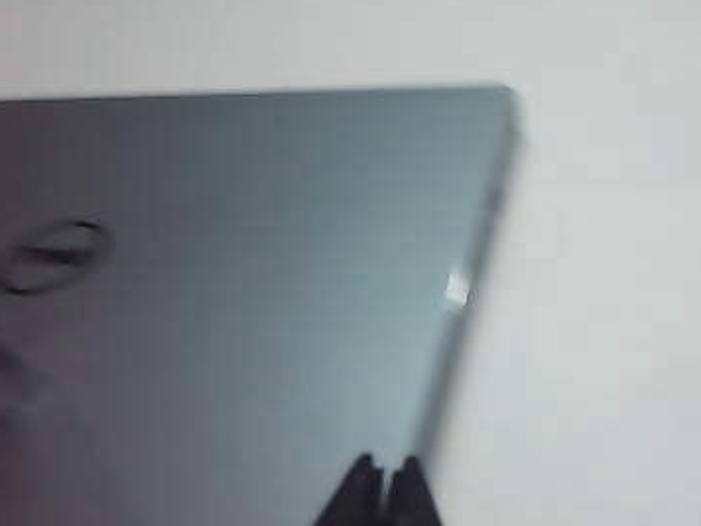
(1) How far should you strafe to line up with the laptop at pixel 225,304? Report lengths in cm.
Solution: Approximately 7.8 cm to the left.
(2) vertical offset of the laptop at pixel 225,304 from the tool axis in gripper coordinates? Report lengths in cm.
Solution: Move 12.2 cm down.
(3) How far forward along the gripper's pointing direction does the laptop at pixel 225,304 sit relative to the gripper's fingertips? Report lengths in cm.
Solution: Approximately 16.5 cm.
